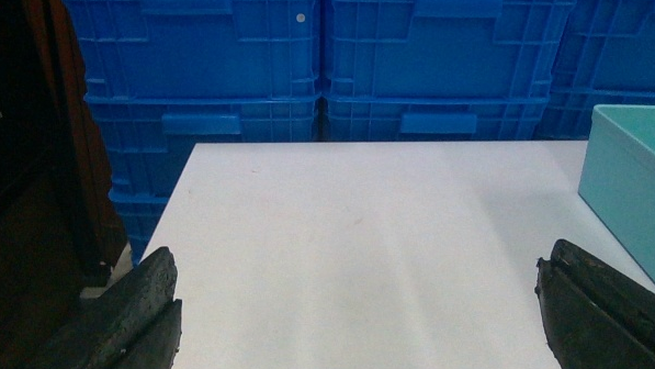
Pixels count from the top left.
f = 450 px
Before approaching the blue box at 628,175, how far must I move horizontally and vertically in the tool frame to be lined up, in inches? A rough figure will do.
11 inches to the right, then 6 inches down
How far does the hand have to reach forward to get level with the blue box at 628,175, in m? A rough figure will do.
~0.27 metres
